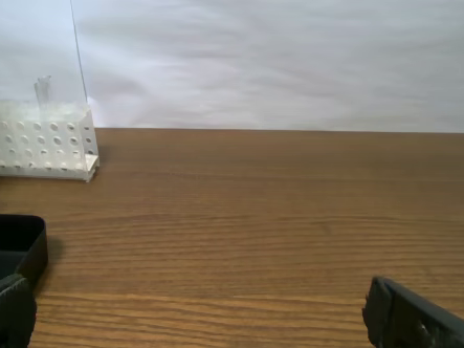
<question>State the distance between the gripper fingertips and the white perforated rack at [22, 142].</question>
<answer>Close to 42.7 cm.</answer>
